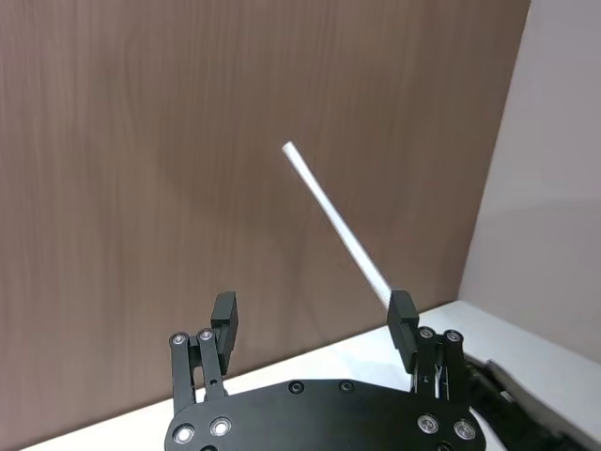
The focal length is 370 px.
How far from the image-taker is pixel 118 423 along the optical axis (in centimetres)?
37.6

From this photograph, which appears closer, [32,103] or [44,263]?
[32,103]

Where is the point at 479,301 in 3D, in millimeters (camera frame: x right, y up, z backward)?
(344, -137, -710)

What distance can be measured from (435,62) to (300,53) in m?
0.22

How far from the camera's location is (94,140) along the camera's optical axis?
11.10 inches

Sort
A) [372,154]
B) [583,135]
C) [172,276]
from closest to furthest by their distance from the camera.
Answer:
[172,276]
[372,154]
[583,135]

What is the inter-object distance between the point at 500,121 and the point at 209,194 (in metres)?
0.52

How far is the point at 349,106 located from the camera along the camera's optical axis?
0.42 metres

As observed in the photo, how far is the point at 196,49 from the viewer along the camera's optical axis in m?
0.31

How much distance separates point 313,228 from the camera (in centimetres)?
45.1

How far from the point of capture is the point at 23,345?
0.30 m

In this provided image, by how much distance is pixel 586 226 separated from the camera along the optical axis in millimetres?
551

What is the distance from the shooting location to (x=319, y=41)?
372mm

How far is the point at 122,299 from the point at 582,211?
2.071 ft

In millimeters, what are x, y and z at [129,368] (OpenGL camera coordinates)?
(-172, -139, -368)

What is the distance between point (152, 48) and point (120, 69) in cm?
3.0

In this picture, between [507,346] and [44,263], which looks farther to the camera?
[507,346]

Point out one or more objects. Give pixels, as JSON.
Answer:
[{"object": "straw", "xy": [336, 222]}]
